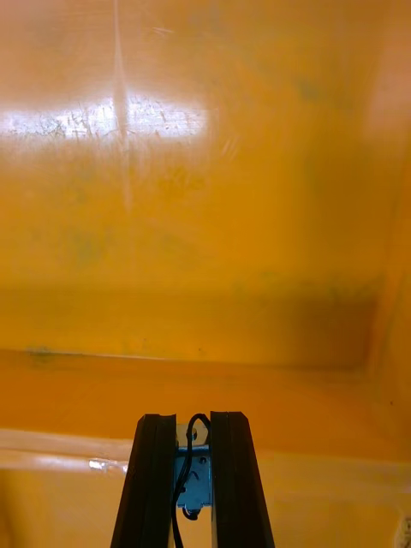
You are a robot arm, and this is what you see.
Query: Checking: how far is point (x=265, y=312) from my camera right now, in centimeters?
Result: 21.5 centimeters
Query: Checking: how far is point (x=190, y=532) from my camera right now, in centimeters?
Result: 29.3 centimeters
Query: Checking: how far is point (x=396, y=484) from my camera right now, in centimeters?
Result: 16.6 centimeters
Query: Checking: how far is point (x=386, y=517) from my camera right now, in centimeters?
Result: 19.1 centimeters
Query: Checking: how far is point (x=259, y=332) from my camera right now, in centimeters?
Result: 22.0 centimeters
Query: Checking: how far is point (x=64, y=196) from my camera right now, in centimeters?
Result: 20.2 centimeters
